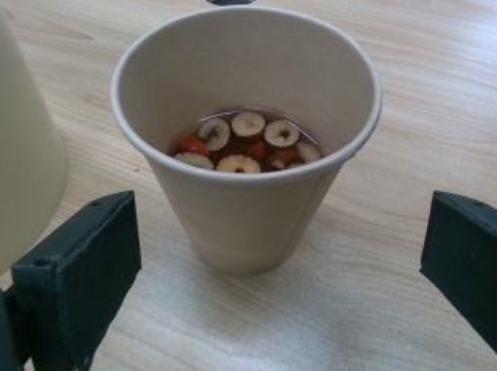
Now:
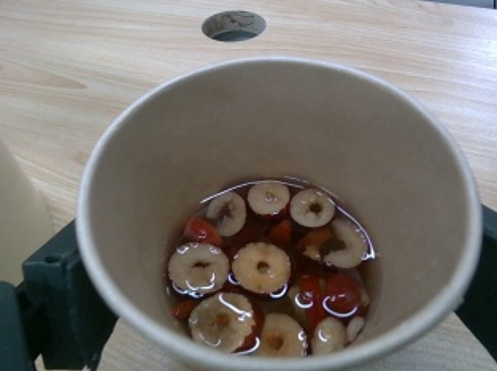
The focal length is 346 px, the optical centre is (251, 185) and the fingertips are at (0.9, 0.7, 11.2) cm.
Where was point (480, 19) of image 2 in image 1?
[455, 0]
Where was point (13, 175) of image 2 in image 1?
[41, 105]
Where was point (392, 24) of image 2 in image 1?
[376, 0]
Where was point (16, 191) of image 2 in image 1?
[42, 118]
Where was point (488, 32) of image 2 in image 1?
[460, 12]
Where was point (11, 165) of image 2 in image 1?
[40, 97]
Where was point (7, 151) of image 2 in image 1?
[35, 84]
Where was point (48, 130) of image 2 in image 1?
[59, 74]
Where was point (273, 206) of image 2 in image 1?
[251, 130]
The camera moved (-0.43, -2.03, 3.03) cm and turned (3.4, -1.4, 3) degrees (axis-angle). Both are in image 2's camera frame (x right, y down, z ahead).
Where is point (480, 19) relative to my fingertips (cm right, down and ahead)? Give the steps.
Match in image 1: (455, 0)
Lens distortion: small
With the camera's turn undone = (455, 0) rotated by (-3.4, 1.4, -3) degrees = (451, 13)
Parallax in x = 451 - 480 = -29 px
Pixels from centre = 451 - 251 = 200 px
Depth = (focal length * move right - pixels from centre * move ahead) / parallax = (346 * (-0.43) - 200 * 3.03) / (-29) = (-148.78 - 606) / (-29) = -754.78 / (-29) = 26.0 cm
Right of the camera ≈ 17.4 cm
Down from the camera ≈ -12.6 cm
From the fingertips = (right, down, depth) - fingertips = (17.4, -12.6, 26.0) - (0.9, 0.7, 11.2) = (16.5, -13.3, 14.8) cm
Is that point where the fingertips would close? no
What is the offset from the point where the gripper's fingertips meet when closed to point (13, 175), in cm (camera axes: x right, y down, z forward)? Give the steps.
Match in image 1: (41, 105)
Lens distortion: small
With the camera's turn undone = (41, 105) rotated by (-3.4, 1.4, -3) degrees = (51, 138)
Parallax in x = 51 - 13 = 38 px
Pixels from centre = 51 - 251 = -200 px
Depth = (focal length * move right - pixels from centre * move ahead) / parallax = (346 * (-0.43) - (-200) * 3.03) / 38 = (-148.78 - (-606)) / 38 = 457.22 / 38 = 12.0 cm
Right of the camera = (x - centre x) * depth / focal length = (13 - 251) * 12.0 / 346 = -8.3 cm
Down from the camera = (y - centre y) * depth / focal length = (175 - 185) * 12.0 / 346 = -0.3 cm
From the fingertips = (right, down, depth) - fingertips = (-8.3, -0.3, 12.0) - (0.9, 0.7, 11.2) = (-9.2, -1.0, 0.8) cm
Is that point where the fingertips would close? no
